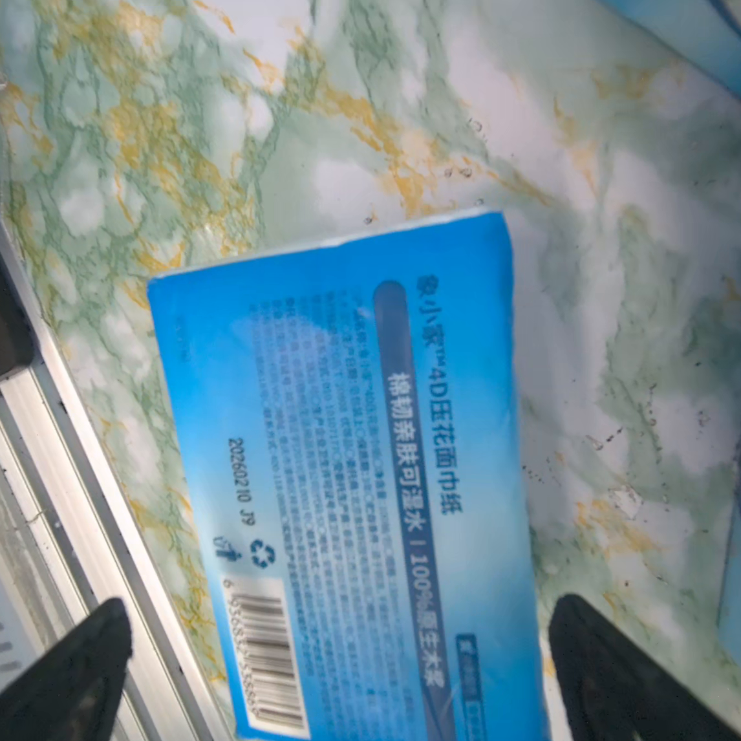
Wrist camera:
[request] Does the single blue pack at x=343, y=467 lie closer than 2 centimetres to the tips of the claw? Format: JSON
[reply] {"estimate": false}
